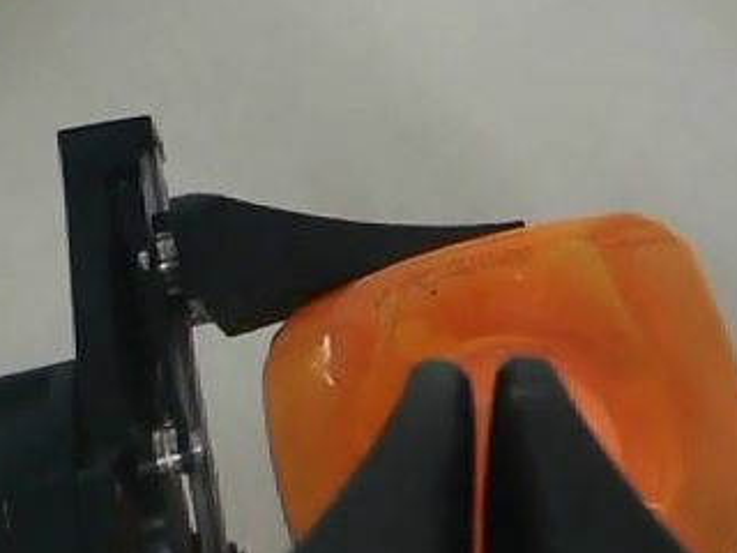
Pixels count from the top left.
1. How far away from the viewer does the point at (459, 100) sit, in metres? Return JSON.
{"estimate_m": 0.524}
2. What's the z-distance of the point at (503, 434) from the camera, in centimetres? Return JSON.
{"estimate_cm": 10.3}
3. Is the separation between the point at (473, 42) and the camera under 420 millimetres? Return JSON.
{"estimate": false}
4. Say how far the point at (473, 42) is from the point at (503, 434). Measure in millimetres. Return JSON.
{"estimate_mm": 465}
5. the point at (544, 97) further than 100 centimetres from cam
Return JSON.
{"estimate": false}
